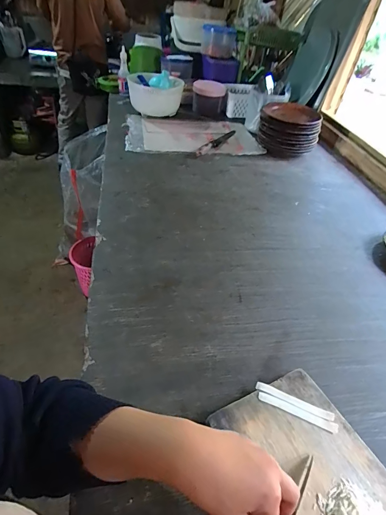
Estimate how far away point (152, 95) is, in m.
1.089
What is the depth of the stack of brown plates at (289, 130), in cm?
104.6
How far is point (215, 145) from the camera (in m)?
1.052
